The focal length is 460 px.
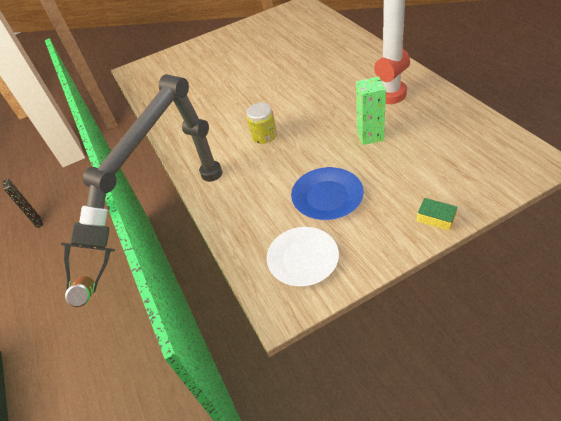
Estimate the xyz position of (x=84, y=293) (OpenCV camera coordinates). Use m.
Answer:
(-0.457, 0.194, 1.065)

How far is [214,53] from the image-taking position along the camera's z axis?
200.4cm

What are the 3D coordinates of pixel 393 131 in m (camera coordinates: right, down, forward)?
(0.372, -0.259, 1.501)

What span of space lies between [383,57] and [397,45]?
0.214 ft

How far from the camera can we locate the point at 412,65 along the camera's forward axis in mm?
1733

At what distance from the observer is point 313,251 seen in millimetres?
1223

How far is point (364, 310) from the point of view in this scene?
210.0cm

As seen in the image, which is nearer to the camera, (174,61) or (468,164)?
(468,164)

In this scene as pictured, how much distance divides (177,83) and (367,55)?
0.939 meters

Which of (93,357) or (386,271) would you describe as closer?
(386,271)

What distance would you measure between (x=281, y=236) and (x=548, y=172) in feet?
2.548

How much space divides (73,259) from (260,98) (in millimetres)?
1530

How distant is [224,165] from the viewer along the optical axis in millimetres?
1507

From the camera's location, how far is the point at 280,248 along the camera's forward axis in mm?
1238

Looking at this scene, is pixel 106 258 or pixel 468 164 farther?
pixel 468 164

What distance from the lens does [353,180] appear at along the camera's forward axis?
4.461ft

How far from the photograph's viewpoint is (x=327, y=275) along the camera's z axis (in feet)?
3.776
